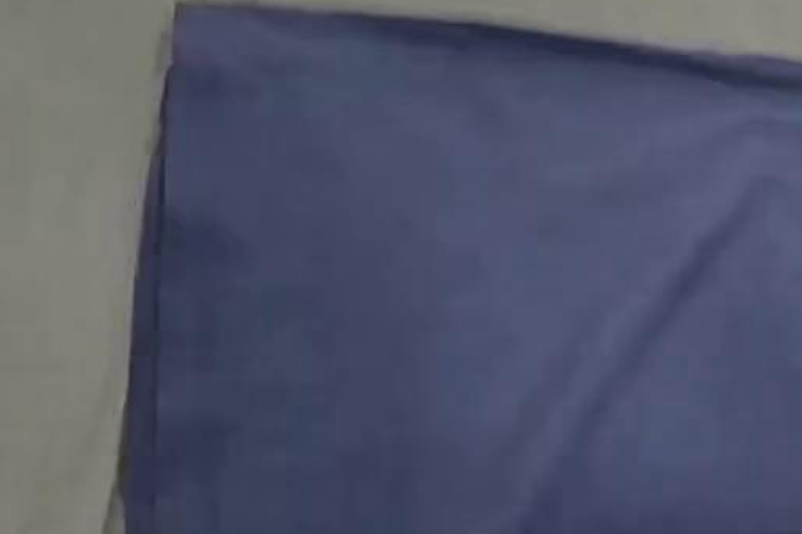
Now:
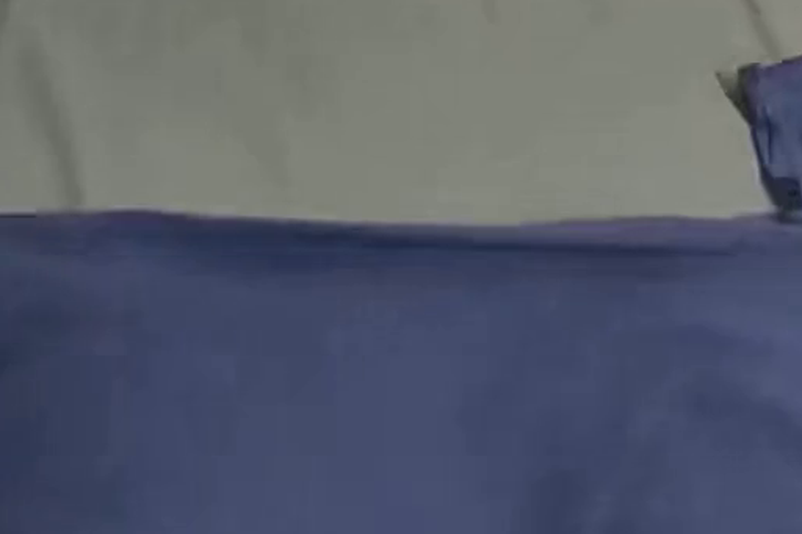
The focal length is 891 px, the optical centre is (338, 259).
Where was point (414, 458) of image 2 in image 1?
[666, 442]
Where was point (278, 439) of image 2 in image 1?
[544, 418]
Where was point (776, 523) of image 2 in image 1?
out of view
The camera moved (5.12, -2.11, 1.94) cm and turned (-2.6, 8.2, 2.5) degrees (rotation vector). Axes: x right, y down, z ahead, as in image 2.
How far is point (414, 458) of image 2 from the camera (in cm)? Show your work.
Same point in image 1: (666, 442)
Lens distortion: too large to triangulate
Depth ≈ 30.7 cm
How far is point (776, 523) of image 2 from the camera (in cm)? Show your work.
Same point in image 1: out of view, so can't triangulate
Depth ≈ 32.0 cm
